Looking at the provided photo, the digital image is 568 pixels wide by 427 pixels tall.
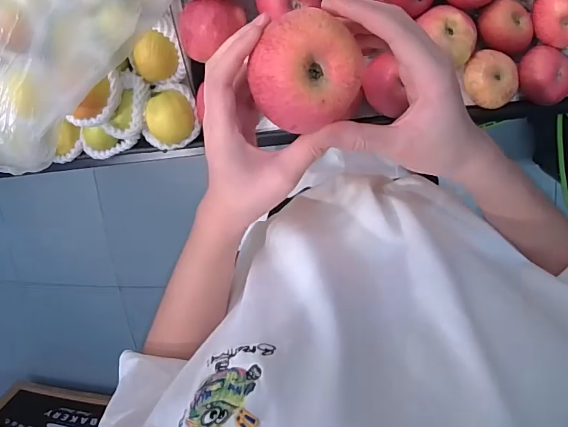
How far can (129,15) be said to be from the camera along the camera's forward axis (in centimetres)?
42.5

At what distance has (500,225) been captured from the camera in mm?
367

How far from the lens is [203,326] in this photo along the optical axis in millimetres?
405

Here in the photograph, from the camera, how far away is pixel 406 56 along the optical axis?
0.262m

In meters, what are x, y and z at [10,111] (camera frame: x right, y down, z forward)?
(-0.250, -0.084, 0.338)

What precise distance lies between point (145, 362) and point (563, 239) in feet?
1.331

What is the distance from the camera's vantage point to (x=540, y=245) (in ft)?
1.169

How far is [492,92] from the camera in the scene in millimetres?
492

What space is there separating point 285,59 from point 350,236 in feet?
0.536

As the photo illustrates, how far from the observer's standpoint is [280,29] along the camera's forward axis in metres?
0.273

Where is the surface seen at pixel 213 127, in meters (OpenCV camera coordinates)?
(-0.051, -0.060, 0.309)

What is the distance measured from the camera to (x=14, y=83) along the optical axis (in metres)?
0.329

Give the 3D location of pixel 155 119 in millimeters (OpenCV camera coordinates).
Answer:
(-167, -119, 545)

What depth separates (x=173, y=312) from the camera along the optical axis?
0.411 meters
